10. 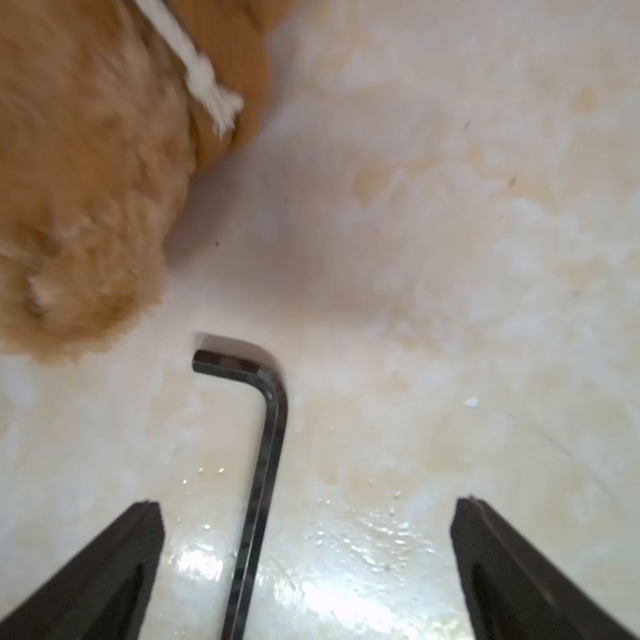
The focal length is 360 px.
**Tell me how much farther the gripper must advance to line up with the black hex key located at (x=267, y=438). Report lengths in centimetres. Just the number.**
6.4

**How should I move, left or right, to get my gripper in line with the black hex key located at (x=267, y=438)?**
left

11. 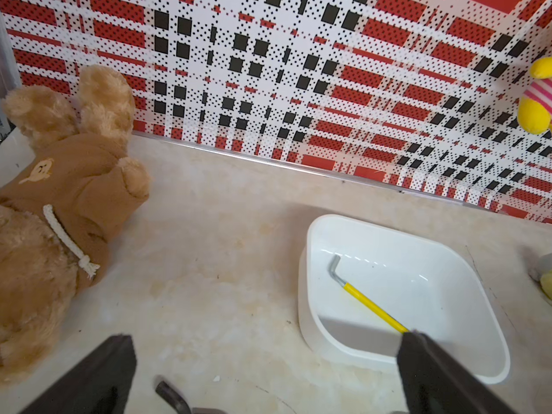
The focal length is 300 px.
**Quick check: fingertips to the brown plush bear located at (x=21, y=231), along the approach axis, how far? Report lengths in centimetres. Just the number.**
13.7

